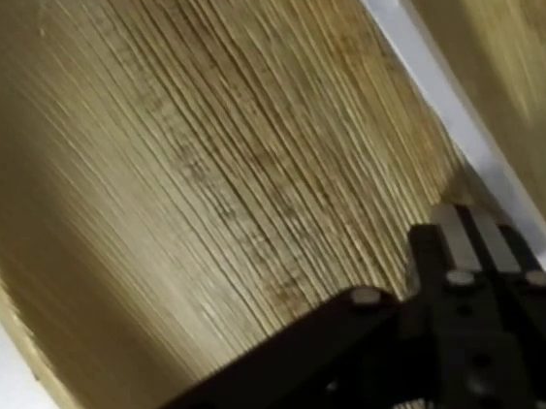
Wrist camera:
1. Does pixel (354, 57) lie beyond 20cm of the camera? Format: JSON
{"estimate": false}
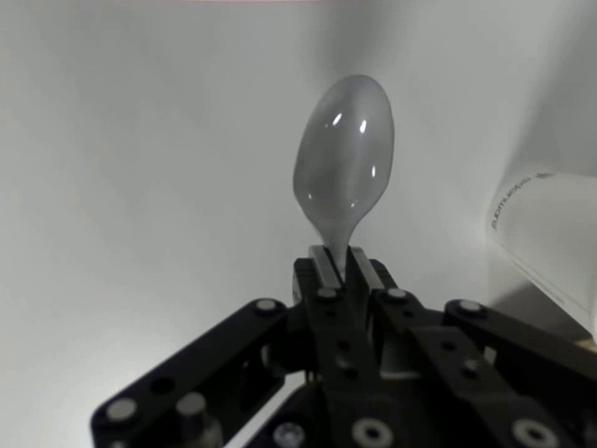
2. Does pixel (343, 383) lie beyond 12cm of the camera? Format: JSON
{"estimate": false}
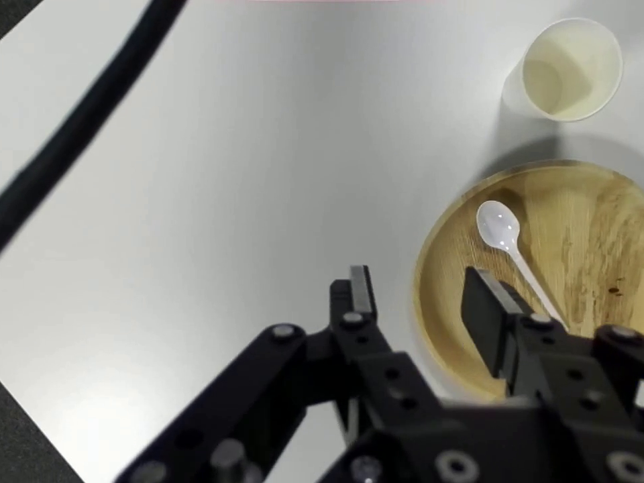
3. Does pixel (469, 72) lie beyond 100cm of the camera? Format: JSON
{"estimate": false}
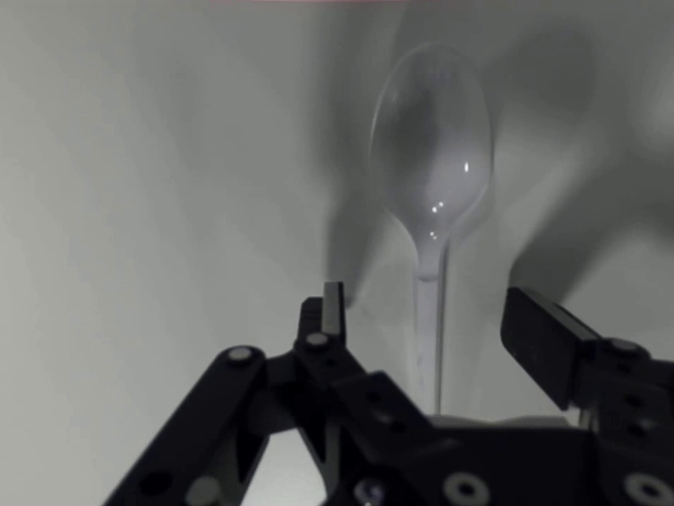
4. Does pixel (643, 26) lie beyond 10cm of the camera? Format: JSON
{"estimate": true}
